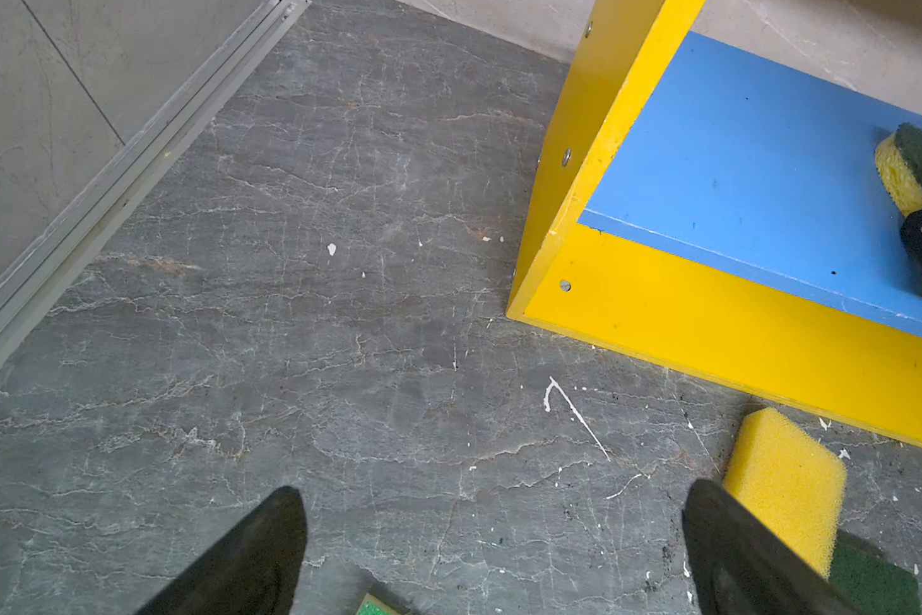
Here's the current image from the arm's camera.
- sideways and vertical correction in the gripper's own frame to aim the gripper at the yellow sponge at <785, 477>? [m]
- Move the gripper 0.212 m to the right and 0.174 m down.
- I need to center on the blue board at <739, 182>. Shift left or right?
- I'd say right.
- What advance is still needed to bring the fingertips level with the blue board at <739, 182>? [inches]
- Around 7.6 in to go.
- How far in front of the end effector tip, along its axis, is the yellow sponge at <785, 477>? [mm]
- Around 149 mm forward.
